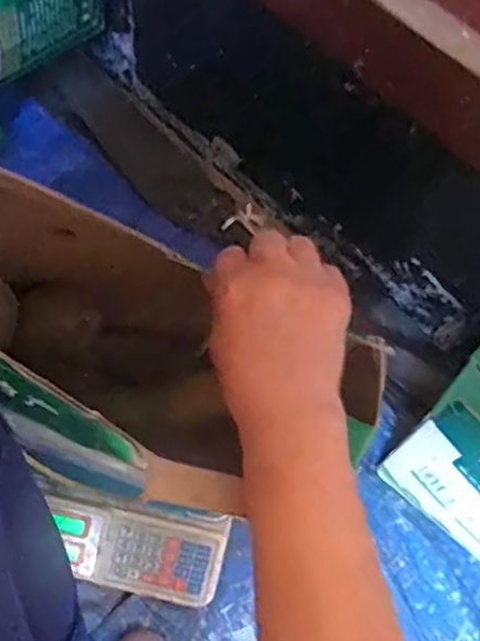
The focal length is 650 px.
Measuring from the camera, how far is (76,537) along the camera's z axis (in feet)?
2.230

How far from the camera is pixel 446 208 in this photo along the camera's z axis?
0.795 metres

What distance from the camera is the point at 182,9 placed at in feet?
2.861

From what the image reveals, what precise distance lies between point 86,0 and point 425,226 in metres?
0.508

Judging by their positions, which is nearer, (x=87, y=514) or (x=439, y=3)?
(x=439, y=3)

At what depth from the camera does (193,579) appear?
68.9 centimetres

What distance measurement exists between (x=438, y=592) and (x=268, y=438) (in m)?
0.529

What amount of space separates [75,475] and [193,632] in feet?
0.836

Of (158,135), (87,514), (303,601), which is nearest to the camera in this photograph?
(303,601)

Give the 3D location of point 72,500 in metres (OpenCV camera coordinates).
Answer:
(-0.181, 0.196, 0.672)

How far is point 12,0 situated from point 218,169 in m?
0.348

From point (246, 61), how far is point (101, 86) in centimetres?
23.7

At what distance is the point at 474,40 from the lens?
0.570 meters

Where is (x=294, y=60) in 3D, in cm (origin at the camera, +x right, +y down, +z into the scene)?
(6.5, -31.8, 85.3)

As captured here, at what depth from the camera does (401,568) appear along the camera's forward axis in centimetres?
75.7

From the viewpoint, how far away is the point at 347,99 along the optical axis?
836 mm

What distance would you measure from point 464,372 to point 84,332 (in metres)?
0.345

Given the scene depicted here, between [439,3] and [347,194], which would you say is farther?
[347,194]

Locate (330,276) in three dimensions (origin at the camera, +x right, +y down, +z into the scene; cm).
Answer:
(5.1, -2.4, 38.5)

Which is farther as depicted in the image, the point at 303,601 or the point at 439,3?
the point at 439,3

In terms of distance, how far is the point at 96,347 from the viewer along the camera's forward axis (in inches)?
23.39

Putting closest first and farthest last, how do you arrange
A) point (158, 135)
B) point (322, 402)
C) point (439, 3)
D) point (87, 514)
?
point (322, 402) < point (439, 3) < point (87, 514) < point (158, 135)

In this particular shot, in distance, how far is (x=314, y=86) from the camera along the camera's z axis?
2.812ft
